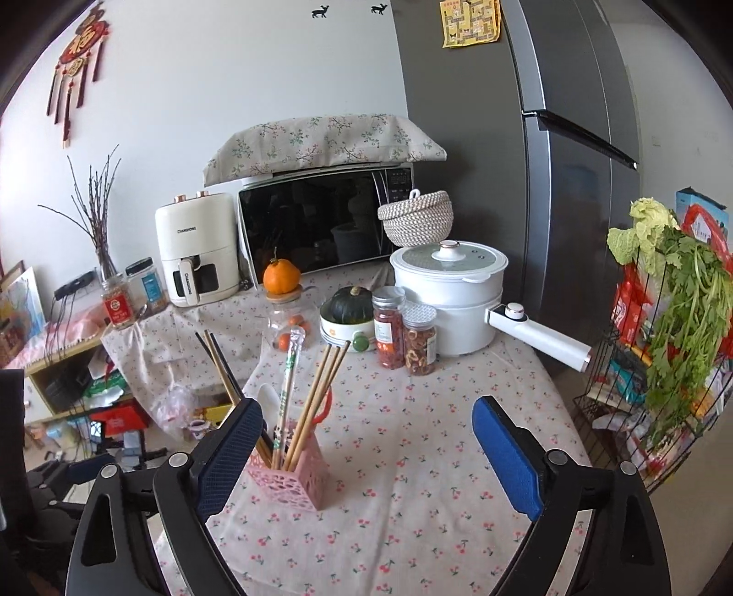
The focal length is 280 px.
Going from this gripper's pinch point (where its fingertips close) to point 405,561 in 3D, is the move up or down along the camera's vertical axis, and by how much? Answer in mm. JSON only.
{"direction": "down", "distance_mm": 225}

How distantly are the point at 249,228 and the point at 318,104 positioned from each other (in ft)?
1.87

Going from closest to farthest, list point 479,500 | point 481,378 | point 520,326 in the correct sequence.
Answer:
1. point 479,500
2. point 520,326
3. point 481,378

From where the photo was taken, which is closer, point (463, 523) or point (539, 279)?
point (463, 523)

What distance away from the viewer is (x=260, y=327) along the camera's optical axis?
29.26 inches

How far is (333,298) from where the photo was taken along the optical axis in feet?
1.95

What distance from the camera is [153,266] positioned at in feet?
2.02

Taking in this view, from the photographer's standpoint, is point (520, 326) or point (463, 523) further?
point (520, 326)

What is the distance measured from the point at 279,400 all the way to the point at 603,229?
3.232ft

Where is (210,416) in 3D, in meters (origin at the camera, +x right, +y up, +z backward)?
(-0.471, -0.278, -0.712)

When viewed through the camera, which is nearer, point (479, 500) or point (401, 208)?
point (479, 500)

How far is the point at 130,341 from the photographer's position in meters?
0.59

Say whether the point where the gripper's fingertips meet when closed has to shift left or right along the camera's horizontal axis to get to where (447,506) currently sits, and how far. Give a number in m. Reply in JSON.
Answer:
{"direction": "right", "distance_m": 0.094}

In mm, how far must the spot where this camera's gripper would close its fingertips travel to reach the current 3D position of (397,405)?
339

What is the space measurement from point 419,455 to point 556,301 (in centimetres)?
56.7

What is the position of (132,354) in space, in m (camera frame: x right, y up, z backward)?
(-0.687, -0.091, -0.604)

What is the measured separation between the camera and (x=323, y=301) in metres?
0.68

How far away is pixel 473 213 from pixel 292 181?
513mm

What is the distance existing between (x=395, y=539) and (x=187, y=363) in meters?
0.70

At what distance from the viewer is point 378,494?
0.31 metres

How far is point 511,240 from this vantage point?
0.65m

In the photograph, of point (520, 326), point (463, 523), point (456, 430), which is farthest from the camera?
point (520, 326)

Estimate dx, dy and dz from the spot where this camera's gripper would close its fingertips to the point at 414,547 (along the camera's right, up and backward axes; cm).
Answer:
(5.0, -21.5, -11.1)

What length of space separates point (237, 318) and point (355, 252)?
14.41 inches

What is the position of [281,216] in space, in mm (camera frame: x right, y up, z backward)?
(-207, 251, -612)

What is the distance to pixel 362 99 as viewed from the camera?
0.79 meters

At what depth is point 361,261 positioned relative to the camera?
746mm
